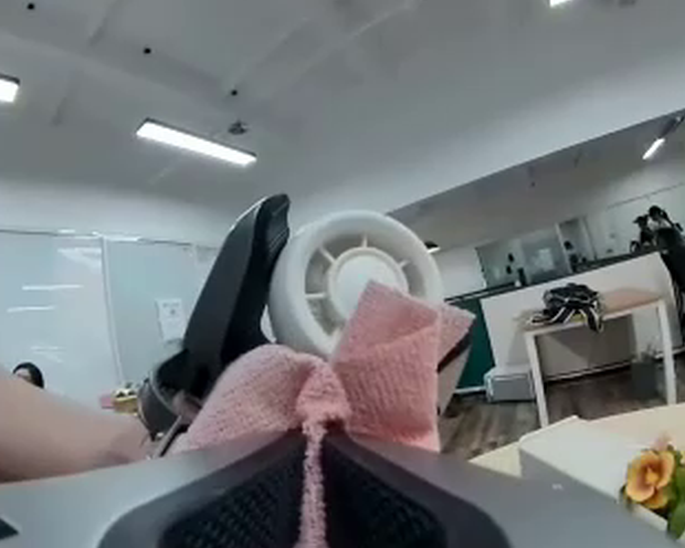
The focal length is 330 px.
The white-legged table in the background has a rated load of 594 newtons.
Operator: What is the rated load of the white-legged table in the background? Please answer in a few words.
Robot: 594 newtons.
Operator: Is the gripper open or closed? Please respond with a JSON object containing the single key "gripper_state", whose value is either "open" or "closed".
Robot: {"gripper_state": "closed"}
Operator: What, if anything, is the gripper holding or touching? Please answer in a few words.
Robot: A pink cloth.
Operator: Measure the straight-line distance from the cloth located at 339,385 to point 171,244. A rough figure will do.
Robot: 4.1 meters
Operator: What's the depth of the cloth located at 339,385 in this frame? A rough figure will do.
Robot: 0.1 meters
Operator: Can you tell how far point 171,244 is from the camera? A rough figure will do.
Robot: 3.7 meters
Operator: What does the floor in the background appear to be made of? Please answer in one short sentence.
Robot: The floor appears to be made of wood or a wood-effect material.
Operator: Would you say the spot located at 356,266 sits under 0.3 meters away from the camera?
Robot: yes
